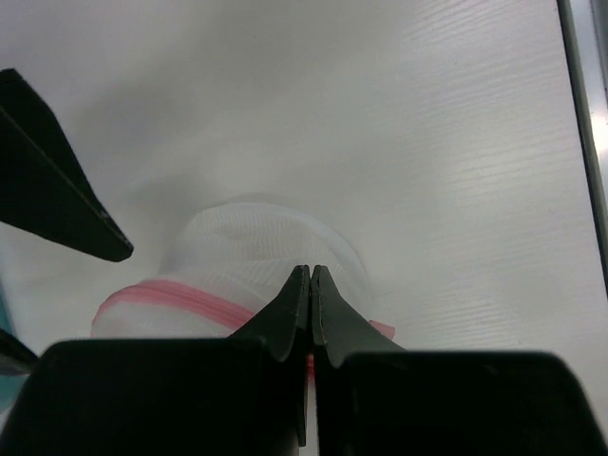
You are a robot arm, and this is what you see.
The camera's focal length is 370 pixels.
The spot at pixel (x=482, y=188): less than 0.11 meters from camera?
no
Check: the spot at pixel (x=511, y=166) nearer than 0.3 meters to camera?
yes
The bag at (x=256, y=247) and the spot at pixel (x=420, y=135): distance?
0.141 meters or so.
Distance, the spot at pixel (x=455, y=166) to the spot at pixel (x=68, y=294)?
That's roughly 0.350 meters.
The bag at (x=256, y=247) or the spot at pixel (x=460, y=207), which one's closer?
Should be the spot at pixel (x=460, y=207).
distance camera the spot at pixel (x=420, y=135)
Depth: 0.232 meters.
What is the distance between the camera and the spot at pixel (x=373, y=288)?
Close to 0.261 meters.
